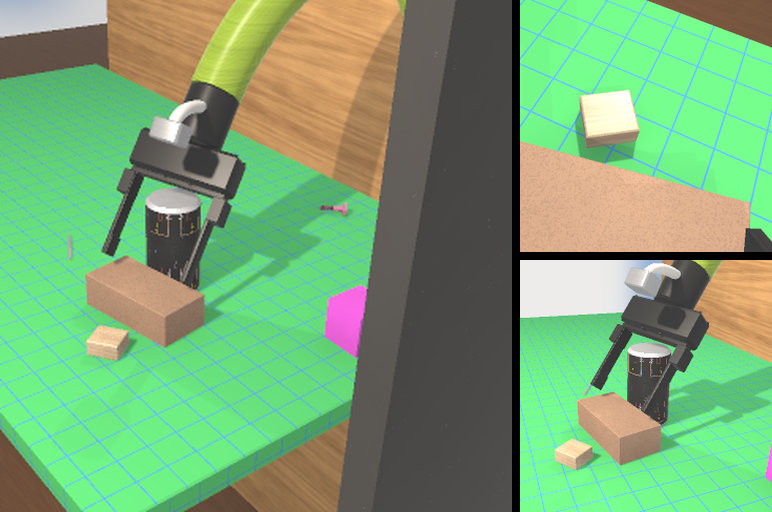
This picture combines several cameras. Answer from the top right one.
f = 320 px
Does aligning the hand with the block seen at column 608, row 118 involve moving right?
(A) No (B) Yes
A
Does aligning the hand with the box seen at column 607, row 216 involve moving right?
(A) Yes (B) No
B
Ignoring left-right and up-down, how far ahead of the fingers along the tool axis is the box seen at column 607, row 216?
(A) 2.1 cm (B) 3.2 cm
A
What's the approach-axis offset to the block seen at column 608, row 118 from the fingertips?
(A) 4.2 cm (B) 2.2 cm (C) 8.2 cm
C
